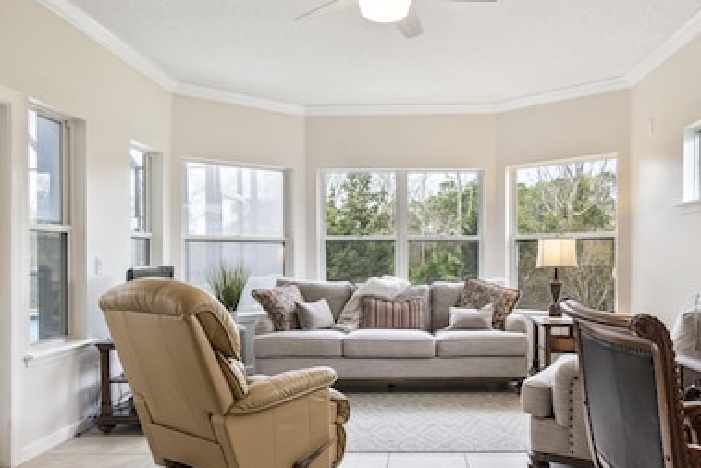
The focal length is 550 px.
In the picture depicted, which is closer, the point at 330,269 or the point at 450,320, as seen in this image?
the point at 450,320

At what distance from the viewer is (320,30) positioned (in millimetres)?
4008

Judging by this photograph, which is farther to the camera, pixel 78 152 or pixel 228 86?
pixel 228 86

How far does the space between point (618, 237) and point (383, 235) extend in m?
2.38

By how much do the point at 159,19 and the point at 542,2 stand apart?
2550 millimetres

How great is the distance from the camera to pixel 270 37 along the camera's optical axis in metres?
4.18

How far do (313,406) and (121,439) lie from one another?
1.71m

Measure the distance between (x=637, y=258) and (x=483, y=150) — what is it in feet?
6.33

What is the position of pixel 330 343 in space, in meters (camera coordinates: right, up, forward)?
(-0.16, -0.96, 4.74)

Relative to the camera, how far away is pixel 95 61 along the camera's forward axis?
412 centimetres

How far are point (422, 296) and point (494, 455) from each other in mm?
2339

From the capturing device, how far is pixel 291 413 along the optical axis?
101 inches

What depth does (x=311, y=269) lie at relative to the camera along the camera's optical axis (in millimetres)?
5971

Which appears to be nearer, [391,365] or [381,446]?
[381,446]

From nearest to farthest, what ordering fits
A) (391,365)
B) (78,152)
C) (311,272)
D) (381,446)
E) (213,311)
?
(213,311) < (381,446) < (78,152) < (391,365) < (311,272)

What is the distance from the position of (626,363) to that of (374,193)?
15.7 ft

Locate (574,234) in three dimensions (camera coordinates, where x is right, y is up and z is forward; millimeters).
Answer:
(2202, -4, 5153)

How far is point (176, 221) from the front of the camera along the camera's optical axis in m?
5.29

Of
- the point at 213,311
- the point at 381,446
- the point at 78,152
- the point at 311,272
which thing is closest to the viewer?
the point at 213,311

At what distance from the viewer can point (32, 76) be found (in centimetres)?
346

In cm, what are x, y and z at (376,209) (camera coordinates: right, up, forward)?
(31, 25, 597)

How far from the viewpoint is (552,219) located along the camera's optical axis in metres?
5.33

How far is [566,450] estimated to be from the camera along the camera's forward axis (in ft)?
8.77
